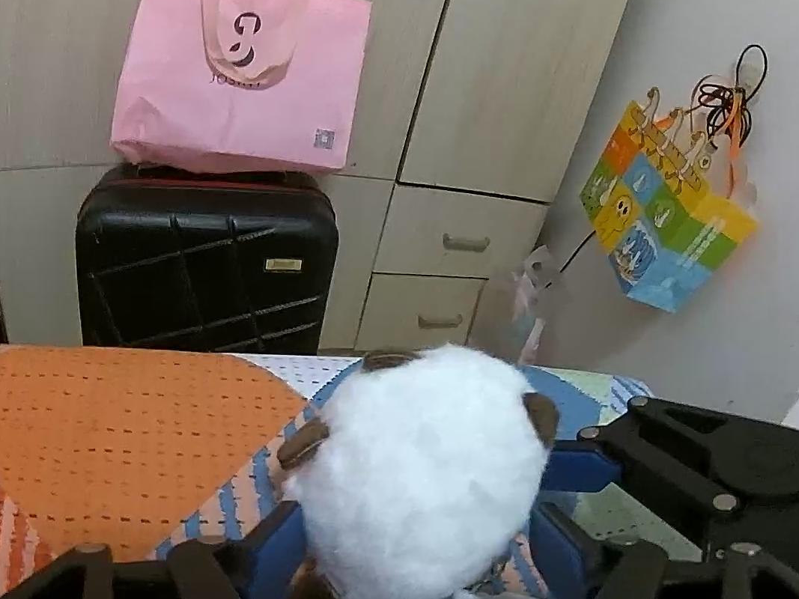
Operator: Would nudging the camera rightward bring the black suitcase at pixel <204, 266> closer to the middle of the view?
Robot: No.
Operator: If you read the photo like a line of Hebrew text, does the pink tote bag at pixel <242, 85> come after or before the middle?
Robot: After.
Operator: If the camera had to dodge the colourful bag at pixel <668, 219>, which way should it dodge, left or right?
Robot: Left.
